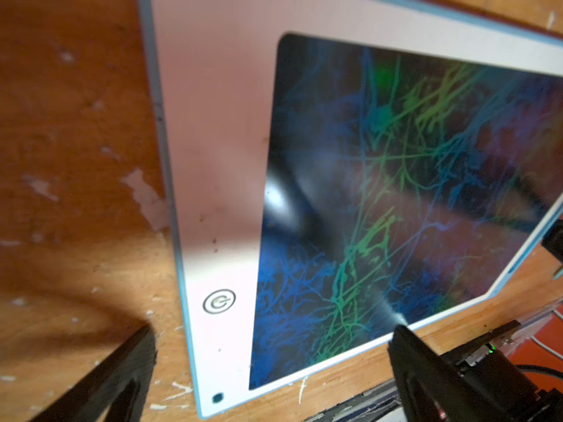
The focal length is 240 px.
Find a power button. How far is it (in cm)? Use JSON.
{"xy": [219, 301], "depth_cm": 9.5}
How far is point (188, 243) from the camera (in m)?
0.077
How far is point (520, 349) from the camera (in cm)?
53.9
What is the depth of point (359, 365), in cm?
19.9
